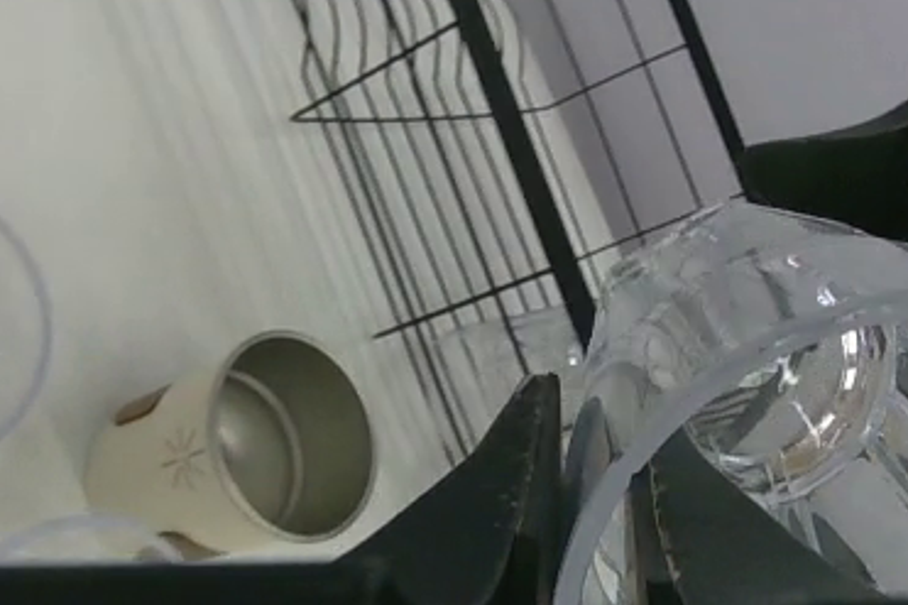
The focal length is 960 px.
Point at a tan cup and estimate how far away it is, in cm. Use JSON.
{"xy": [248, 454], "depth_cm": 38.5}
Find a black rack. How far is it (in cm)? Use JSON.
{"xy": [581, 91], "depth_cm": 77.4}
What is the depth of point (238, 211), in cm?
46.2
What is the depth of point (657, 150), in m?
0.760
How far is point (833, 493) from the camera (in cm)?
17.9
